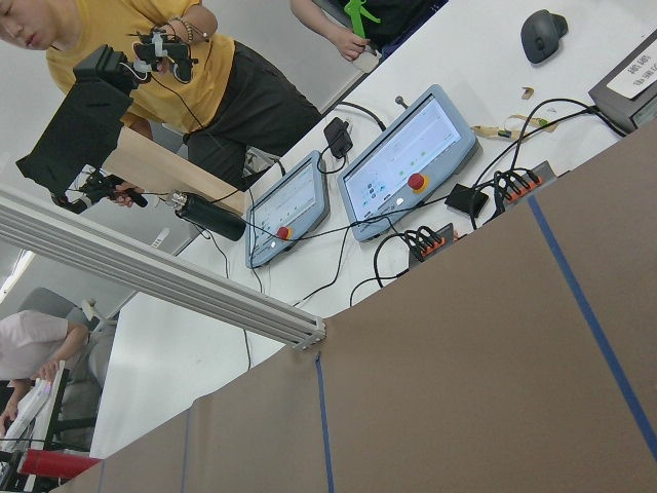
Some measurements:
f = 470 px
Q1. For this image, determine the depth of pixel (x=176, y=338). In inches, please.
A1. 55.9 inches

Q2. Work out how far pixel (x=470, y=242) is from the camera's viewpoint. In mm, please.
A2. 637 millimeters

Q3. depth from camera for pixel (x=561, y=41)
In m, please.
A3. 0.796 meters

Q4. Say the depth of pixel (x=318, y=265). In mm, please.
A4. 1045 millimeters

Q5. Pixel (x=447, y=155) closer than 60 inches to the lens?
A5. yes

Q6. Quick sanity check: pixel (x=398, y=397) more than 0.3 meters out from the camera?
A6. yes

